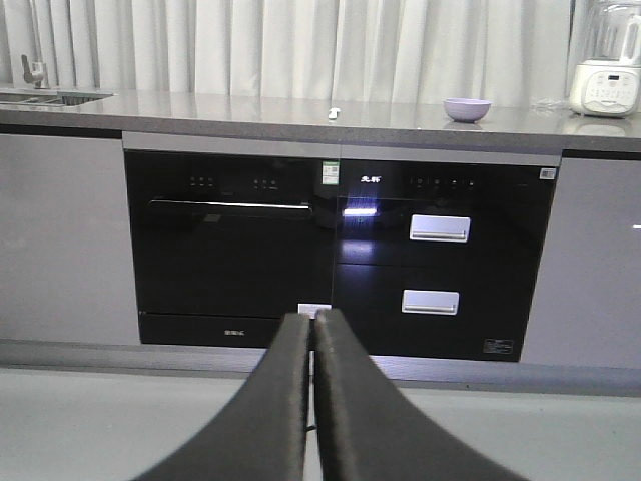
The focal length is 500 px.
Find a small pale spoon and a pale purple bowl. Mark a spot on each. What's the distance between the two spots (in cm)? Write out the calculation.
Small pale spoon: pixel (333, 112), depth ≈ 147.4 cm
Pale purple bowl: pixel (468, 109), depth ≈ 138.4 cm
Gap across the image ≈ 36.8 cm
Depth gap = 147.4 - 138.4 = 9.0 cm
Distance = √(gap across the image² + depth gap²) = √(36.8² + 9.0²) = 37.9 cm
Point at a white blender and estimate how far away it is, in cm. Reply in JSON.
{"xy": [606, 81], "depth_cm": 160.0}
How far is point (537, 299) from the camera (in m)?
1.47
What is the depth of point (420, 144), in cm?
131.8
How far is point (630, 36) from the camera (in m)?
1.60
